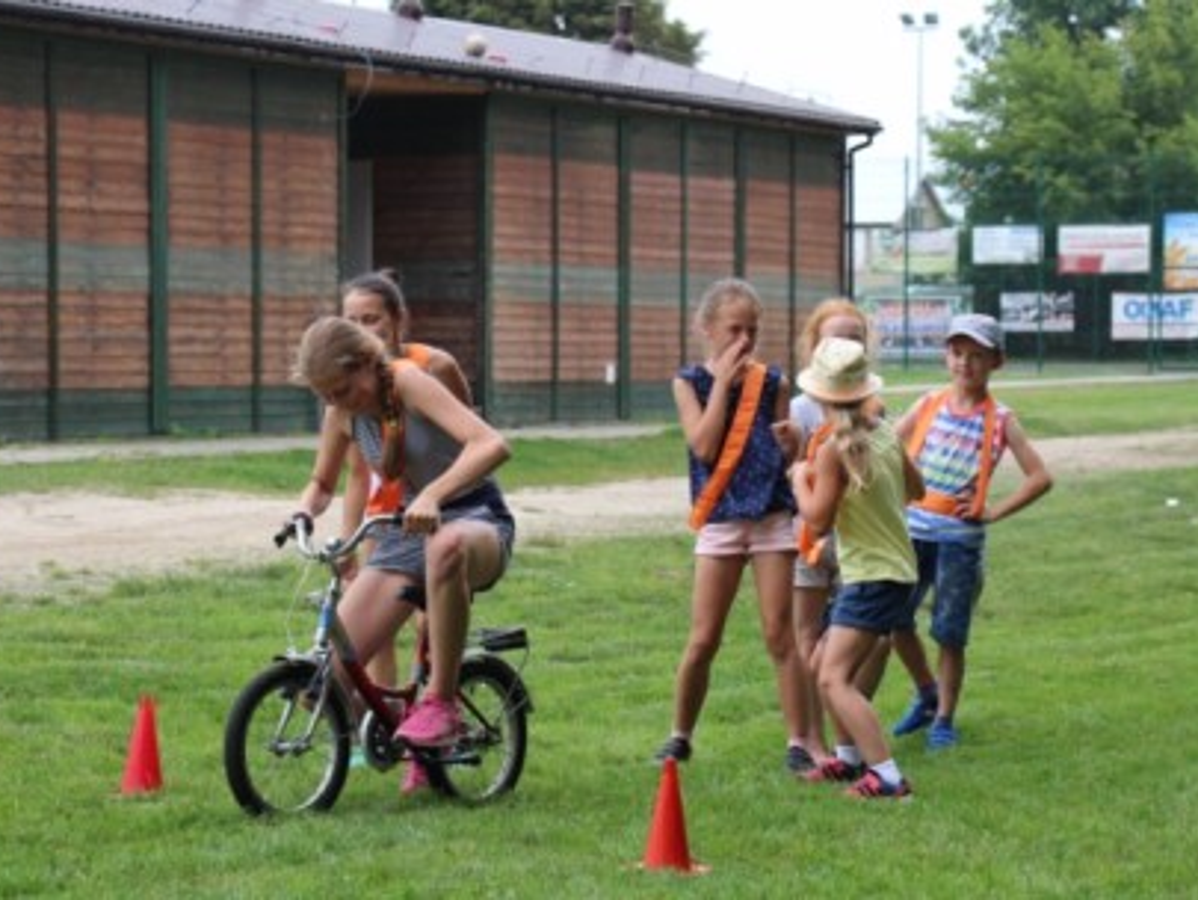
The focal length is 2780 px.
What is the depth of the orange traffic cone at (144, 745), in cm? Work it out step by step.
Opposite edges: (143, 693), (152, 793)
Real size: about 33.5 cm
Apparent size = sqrt((152 - 143)^2 + (793 - 693)^2) = 100 px
Distance = focal length * real size / apparent size = 2780 * 33.5 / 100 = 931.3 cm
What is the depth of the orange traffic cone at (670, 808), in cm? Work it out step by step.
Opposite edges: (673, 758), (663, 870)
Real size: about 32.6 cm
Apparent size = sqrt((673 - 663)^2 + (870 - 758)^2) = 112 px
Distance = focal length * real size / apparent size = 2780 * 32.6 / 112 = 809.2 cm
